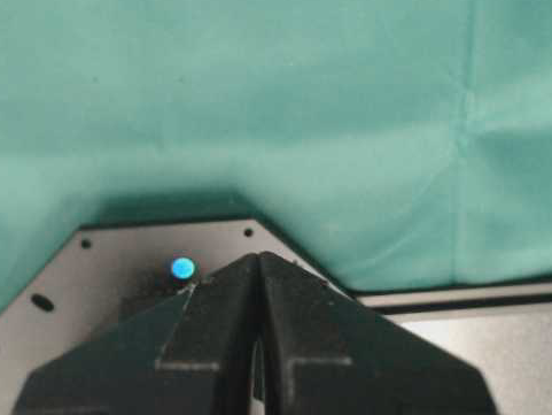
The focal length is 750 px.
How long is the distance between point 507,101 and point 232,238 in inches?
5.67

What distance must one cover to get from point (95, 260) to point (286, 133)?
0.11 meters

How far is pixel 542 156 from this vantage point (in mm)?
369

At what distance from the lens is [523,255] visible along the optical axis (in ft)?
1.28

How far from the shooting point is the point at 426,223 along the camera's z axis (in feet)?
1.23

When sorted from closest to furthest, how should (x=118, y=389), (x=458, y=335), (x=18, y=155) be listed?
(x=118, y=389), (x=18, y=155), (x=458, y=335)

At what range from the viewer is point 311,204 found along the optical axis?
363 millimetres

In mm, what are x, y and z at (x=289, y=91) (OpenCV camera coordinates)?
(6, -52, 339)

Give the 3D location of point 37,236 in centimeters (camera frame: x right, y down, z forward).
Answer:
(-11.3, 1.4, 35.1)

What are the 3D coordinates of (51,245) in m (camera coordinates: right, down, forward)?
(-0.107, 0.018, 0.354)

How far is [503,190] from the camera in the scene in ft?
1.23

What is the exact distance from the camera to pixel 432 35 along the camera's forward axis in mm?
337

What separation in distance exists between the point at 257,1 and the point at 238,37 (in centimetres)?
1.7

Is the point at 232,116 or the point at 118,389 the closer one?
the point at 118,389

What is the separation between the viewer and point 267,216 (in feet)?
1.19

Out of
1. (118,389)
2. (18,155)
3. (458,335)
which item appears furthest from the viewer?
(458,335)

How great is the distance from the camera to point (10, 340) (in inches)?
14.00

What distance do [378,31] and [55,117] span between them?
0.15 m

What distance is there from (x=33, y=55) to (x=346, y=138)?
0.470 feet

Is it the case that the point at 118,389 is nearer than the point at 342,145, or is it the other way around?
the point at 118,389

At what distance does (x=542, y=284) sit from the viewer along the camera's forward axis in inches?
15.67

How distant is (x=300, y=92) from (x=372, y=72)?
34 millimetres
